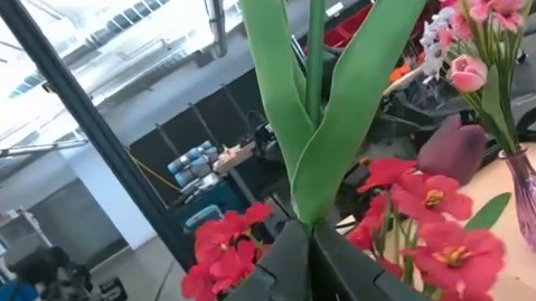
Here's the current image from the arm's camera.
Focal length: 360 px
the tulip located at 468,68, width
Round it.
Around 4 cm, I'd say.
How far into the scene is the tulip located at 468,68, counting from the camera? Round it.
37 cm from the camera.
